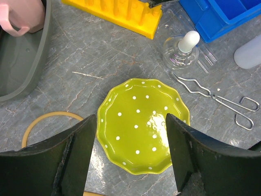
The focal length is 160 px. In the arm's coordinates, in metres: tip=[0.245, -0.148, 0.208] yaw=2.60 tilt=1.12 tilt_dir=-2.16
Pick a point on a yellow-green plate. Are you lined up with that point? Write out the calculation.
Yellow-green plate: at (140, 134)
Where the gripper would land if lowered straight down: (123, 128)
Gap right in the image ≈ 0.036 m
Gap up in the image ≈ -0.013 m
Image right, in the arm's axes = (cos(yaw), sin(yaw)) = (cos(2.60), sin(2.60)) = (-0.857, 0.516)
Image up, in the arm's axes = (-sin(yaw), cos(yaw)) = (-0.516, -0.857)
Move = gap right * image right + gap up * image up = 0.036 * (-0.857, 0.516) + (-0.013) * (-0.516, -0.857) = (-0.024, 0.030) m
New position = tip + move = (0.245, -0.148) + (-0.024, 0.030) = (0.221, -0.118) m
Length of the move = sqrt((-0.024)^2 + 0.030^2) = 0.038 m
Lined up (within 0.02 m)? 0.038 >= 0.02, so no
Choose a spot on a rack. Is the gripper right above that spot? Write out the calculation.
Rack: at (118, 12)
Where the gripper would land if lowered straight down: (123, 128)
Gap right in the image ≈ -0.016 m
Gap up in the image ≈ 0.268 m
Image right, in the arm's axes = (cos(yaw), sin(yaw)) = (cos(2.60), sin(2.60)) = (-0.857, 0.516)
Image up, in the arm's axes = (-sin(yaw), cos(yaw)) = (-0.516, -0.857)
Move = gap right * image right + gap up * image up = -0.016 * (-0.857, 0.516) + 0.268 * (-0.516, -0.857) = (-0.125, -0.238) m
New position = tip + move = (0.245, -0.148) + (-0.125, -0.238) = (0.120, -0.386) m
Length of the move = sqrt((-0.125)^2 + (-0.238)^2) = 0.269 m
Lined up (within 0.02 m)? 0.269 >= 0.02, so no
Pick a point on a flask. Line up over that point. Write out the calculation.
Flask: at (181, 51)
Where the gripper would land if lowered straight down: (123, 128)
Gap right in the image ≈ 0.112 m
Gap up in the image ≈ 0.149 m
Image right, in the arm's axes = (cos(yaw), sin(yaw)) = (cos(2.60), sin(2.60)) = (-0.857, 0.516)
Image up, in the arm's axes = (-sin(yaw), cos(yaw)) = (-0.516, -0.857)
Move = gap right * image right + gap up * image up = 0.112 * (-0.857, 0.516) + 0.149 * (-0.516, -0.857) = (-0.173, -0.070) m
New position = tip + move = (0.245, -0.148) + (-0.173, -0.070) = (0.072, -0.218) m
Length of the move = sqrt((-0.173)^2 + (-0.070)^2) = 0.187 m
Lined up already (within 0.02 m)? 0.187 >= 0.02, so no
